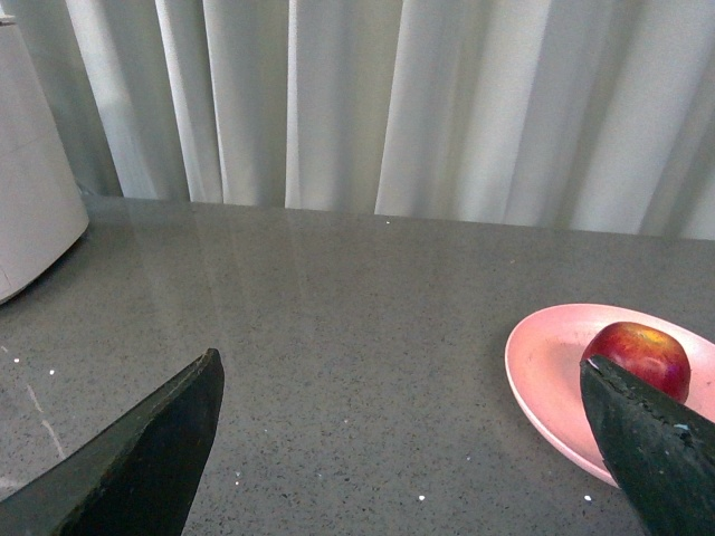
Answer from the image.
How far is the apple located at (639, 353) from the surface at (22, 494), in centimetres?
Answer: 41
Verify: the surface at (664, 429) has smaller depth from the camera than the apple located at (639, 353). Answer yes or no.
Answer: yes
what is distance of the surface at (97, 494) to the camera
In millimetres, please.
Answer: 61
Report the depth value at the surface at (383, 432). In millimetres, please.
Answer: 371
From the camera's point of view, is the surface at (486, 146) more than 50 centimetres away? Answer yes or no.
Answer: yes
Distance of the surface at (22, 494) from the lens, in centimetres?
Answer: 6
